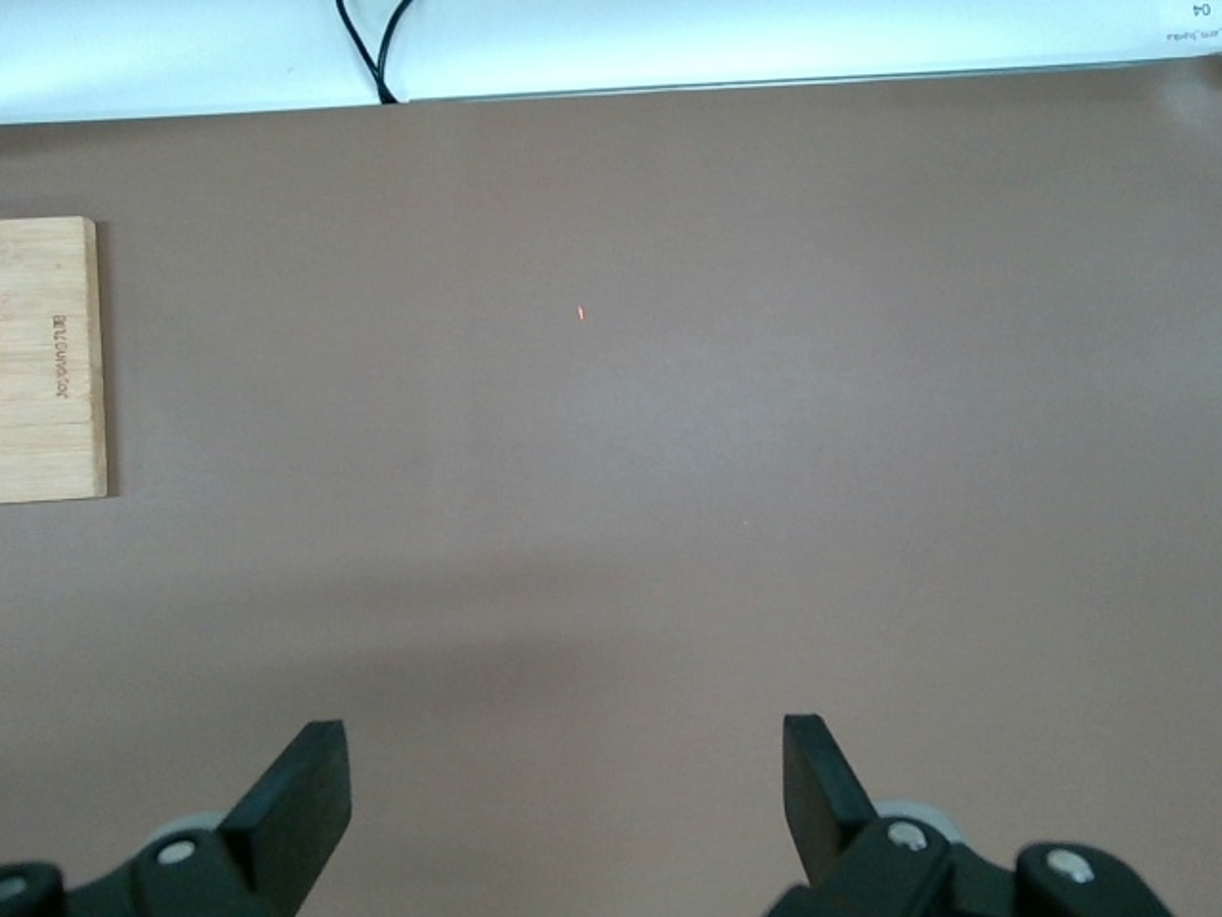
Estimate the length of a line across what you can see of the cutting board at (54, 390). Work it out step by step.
Real span ~ 23.7 cm
Opposite edges: (54, 218), (54, 499)
Span in the image = 499 - 218 = 281 px
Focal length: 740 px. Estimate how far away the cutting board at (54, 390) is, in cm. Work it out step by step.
Depth = focal length * real span / span in the image = 740 * 23.7 / 281 = 62.4 cm
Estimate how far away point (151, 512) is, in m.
0.630
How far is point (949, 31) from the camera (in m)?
0.653
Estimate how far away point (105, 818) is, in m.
0.621
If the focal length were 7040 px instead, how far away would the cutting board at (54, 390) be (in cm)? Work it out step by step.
Depth = focal length * real span / span in the image = 7040 * 23.7 / 281 = 593.8 cm
